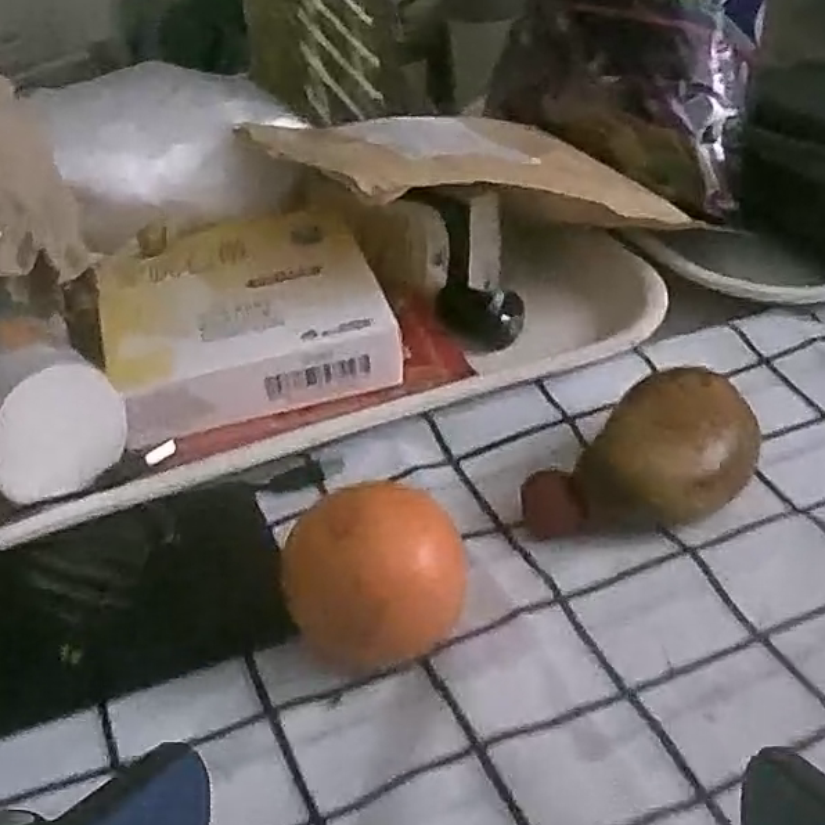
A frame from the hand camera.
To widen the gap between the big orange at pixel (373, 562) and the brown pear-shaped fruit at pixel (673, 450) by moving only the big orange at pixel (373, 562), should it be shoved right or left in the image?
left

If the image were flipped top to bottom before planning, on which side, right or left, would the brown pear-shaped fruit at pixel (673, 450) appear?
right

